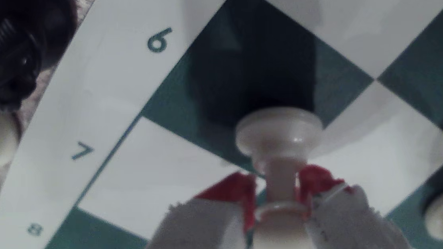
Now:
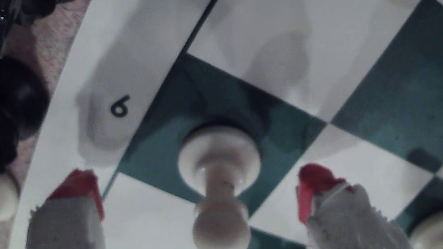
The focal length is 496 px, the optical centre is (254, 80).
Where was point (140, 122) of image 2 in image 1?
[178, 60]
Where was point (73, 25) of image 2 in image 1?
out of view
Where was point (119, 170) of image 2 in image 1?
[143, 114]
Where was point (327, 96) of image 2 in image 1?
[378, 52]
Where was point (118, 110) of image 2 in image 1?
[156, 44]
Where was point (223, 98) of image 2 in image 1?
[275, 41]
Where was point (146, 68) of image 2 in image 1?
out of view
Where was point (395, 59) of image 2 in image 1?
out of view
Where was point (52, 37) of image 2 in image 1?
out of view
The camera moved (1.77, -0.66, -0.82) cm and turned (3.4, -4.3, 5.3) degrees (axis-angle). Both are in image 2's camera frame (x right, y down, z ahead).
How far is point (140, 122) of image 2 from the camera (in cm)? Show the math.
In image 1: (178, 60)
Lens distortion: small
Without the rotation = (178, 60) rotated by (-3.4, 4.3, -5.3) degrees = (216, 95)
Disparity in x = 216 - 140 = 76 px
Pixels from centre = 216 - 254 = -38 px
Depth = (focal length * move right - pixels from centre * move ahead) / disparity = (496 * 1.77 - (-38) * (-0.82)) / 76 = (877.92 - 31.16) / 76 = 846.76 / 76 = 11.1 cm
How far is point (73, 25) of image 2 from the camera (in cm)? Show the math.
In image 1: out of view, so can't triangulate
Estimated depth: about 9.6 cm
